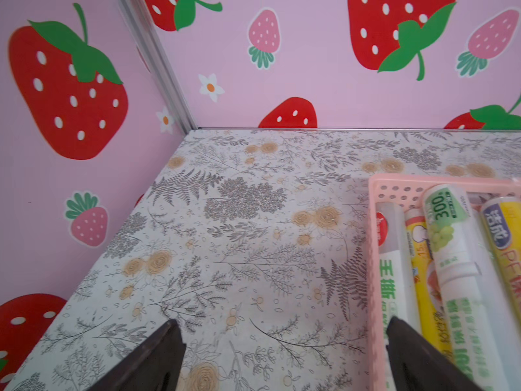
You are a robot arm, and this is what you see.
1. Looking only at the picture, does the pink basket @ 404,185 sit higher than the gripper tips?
Yes
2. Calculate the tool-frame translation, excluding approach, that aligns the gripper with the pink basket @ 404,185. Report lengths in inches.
Right by 6.1 inches; down by 1.0 inches
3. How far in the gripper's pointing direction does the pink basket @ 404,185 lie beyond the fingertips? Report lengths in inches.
8.1 inches
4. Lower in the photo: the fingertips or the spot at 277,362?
The spot at 277,362
